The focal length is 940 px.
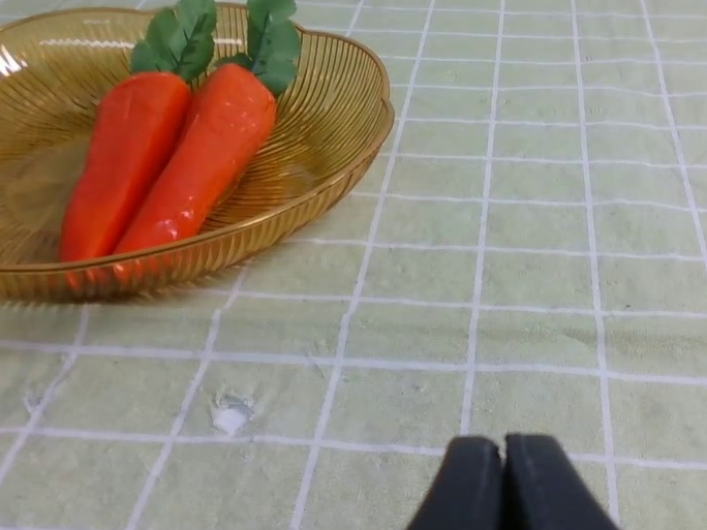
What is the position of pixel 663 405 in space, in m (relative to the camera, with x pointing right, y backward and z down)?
(0.106, -0.312, 0.048)

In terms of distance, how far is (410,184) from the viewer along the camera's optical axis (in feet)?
1.446

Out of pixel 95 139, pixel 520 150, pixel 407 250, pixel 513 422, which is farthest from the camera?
pixel 520 150

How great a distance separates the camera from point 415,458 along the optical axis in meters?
0.302

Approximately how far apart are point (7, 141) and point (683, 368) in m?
0.340

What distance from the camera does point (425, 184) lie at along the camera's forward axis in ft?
1.444

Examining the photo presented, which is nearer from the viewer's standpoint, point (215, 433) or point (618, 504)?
point (618, 504)

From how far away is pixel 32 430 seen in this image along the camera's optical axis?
0.326 metres

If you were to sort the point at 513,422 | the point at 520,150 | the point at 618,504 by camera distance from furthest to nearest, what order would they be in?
the point at 520,150 > the point at 513,422 > the point at 618,504

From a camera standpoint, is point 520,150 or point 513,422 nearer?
point 513,422

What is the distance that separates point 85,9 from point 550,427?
353 millimetres

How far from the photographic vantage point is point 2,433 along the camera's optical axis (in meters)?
0.325

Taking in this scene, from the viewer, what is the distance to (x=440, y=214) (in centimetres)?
41.7

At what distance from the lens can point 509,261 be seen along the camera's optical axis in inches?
15.17

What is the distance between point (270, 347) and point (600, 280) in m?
0.133

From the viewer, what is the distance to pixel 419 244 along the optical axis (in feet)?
1.311

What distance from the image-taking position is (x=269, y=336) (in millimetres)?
356

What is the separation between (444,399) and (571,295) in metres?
0.077

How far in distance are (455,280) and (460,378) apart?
58mm

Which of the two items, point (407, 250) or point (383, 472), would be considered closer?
point (383, 472)

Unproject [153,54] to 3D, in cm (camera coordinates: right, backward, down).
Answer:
(-9.7, -47.8, -10.4)

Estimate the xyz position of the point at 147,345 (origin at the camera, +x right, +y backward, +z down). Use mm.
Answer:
(-75, -356, 29)

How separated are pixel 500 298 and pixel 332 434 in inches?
3.69
